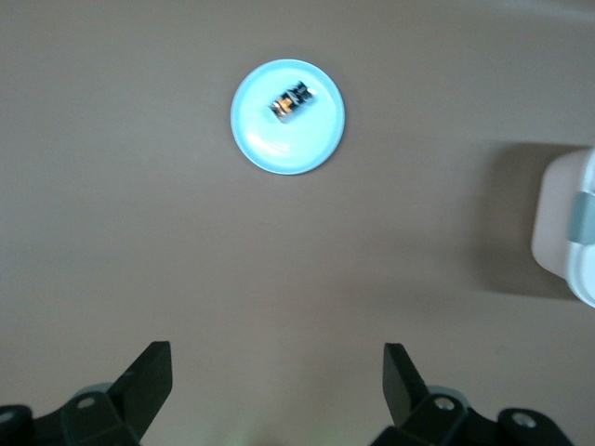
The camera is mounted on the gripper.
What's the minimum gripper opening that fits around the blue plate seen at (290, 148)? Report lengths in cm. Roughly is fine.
19 cm
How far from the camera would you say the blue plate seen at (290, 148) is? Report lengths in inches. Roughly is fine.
24 in
